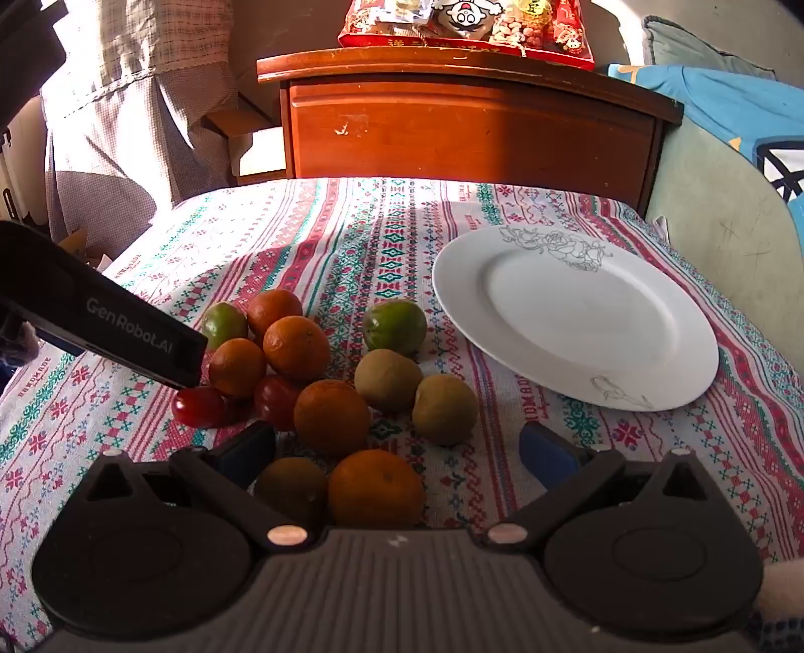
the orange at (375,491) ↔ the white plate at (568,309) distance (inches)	6.9
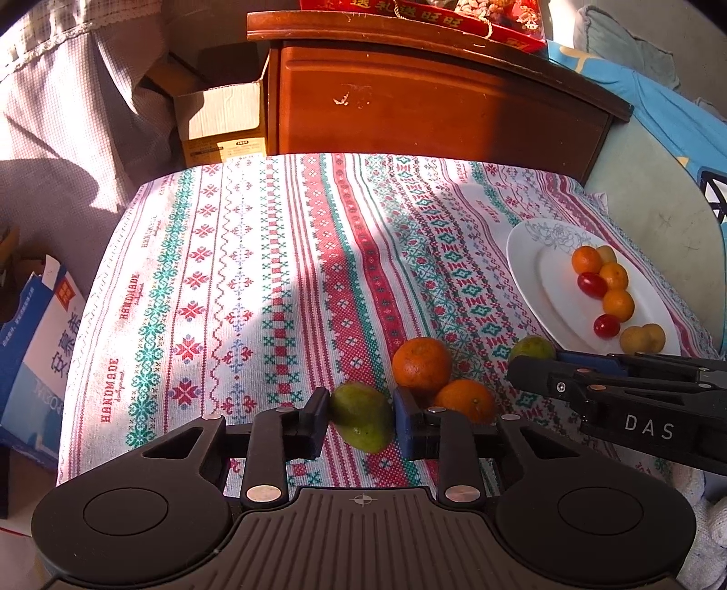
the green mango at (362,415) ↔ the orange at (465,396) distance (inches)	2.1
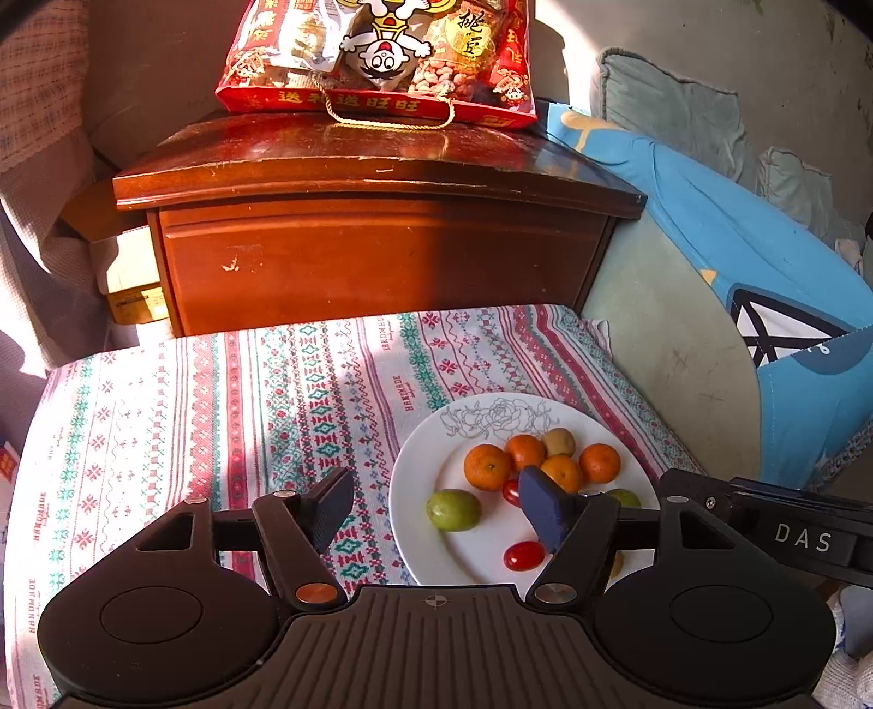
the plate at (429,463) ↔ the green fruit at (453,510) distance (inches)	1.9
